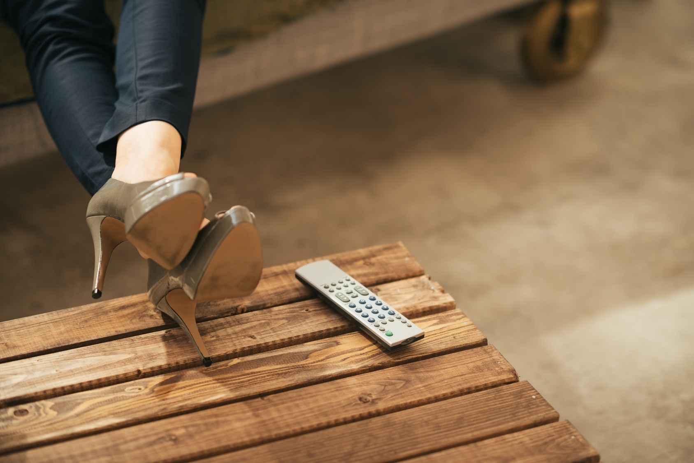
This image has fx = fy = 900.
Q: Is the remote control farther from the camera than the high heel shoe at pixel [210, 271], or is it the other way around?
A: The remote control.
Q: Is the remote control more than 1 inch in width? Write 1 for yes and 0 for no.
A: 1
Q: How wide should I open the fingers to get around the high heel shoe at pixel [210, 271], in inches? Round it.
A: ~3 inches.
